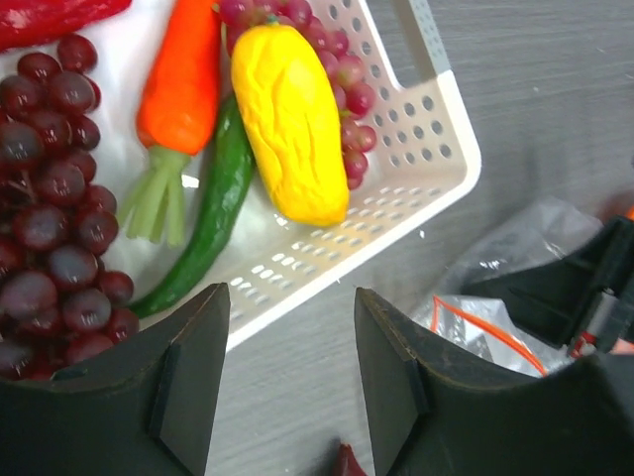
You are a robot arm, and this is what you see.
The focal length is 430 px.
**Could you work out how far sideways the hand needs to shift to line up with the white basket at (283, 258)? Tell me briefly.**
I'd say 0.5 centimetres to the left.

**Distance from the jaw tips to the white basket along the approach axis? Tell me briefly.**
Around 7.7 centimetres to go.

**Is the robot's tool lined up with the food at (178, 104), allowing 2 centimetres of error? Reply YES or NO.**
NO

**from the fingertips, is the long green vegetable under 30 centimetres away
Reply YES or NO.**
YES

**How far must I push the gripper forward so the fingertips line up with the food at (178, 104)? Tell me briefly.**
Looks like 11.4 centimetres.

